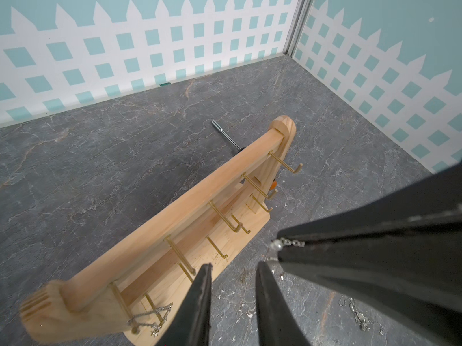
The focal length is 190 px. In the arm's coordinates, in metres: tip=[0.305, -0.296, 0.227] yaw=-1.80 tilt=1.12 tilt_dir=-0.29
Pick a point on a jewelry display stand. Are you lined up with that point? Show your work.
Jewelry display stand: at (193, 197)
Spot straight below the gripper: (215, 306)
Gap right in the picture ≈ -0.027 m
Gap up in the picture ≈ 0.056 m
Picture right, in the arm's axes = (cos(yaw), sin(yaw)) = (cos(-1.80), sin(-1.80)) = (-0.227, -0.974)
Picture up, in the arm's axes = (-sin(yaw), cos(yaw)) = (0.974, -0.227)
Move = gap right * picture right + gap up * picture up = -0.027 * (-0.227, -0.974) + 0.056 * (0.974, -0.227) = (0.061, 0.014) m
New position = tip + move = (0.305, -0.296) + (0.061, 0.014) = (0.366, -0.282) m
Distance to move = sqrt(0.061^2 + 0.014^2) = 0.063 m
Lined up (within 0.02 m)? 0.063 >= 0.02, so no
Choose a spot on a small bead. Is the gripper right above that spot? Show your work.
Small bead: at (276, 246)
Spot straight below the gripper: (215, 306)
Gap right in the picture ≈ 0.017 m
Gap up in the picture ≈ 0.009 m
Picture right, in the arm's axes = (cos(yaw), sin(yaw)) = (cos(-1.80), sin(-1.80)) = (-0.227, -0.974)
Picture up, in the arm's axes = (-sin(yaw), cos(yaw)) = (0.974, -0.227)
Move = gap right * picture right + gap up * picture up = 0.017 * (-0.227, -0.974) + 0.009 * (0.974, -0.227) = (0.005, -0.019) m
New position = tip + move = (0.305, -0.296) + (0.005, -0.019) = (0.310, -0.315) m
Distance to move = sqrt(0.005^2 + (-0.019)^2) = 0.01965 m
Lined up (within 0.02 m)? 0.01965 < 0.02, so yes
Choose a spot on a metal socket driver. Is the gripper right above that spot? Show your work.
Metal socket driver: at (225, 135)
Spot straight below the gripper: (215, 306)
Gap right in the picture ≈ 0.009 m
Gap up in the picture ≈ 0.296 m
Picture right, in the arm's axes = (cos(yaw), sin(yaw)) = (cos(-1.80), sin(-1.80)) = (-0.227, -0.974)
Picture up, in the arm's axes = (-sin(yaw), cos(yaw)) = (0.974, -0.227)
Move = gap right * picture right + gap up * picture up = 0.009 * (-0.227, -0.974) + 0.296 * (0.974, -0.227) = (0.286, -0.076) m
New position = tip + move = (0.305, -0.296) + (0.286, -0.076) = (0.591, -0.372) m
Distance to move = sqrt(0.286^2 + (-0.076)^2) = 0.296 m
Lined up (within 0.02 m)? 0.296 >= 0.02, so no
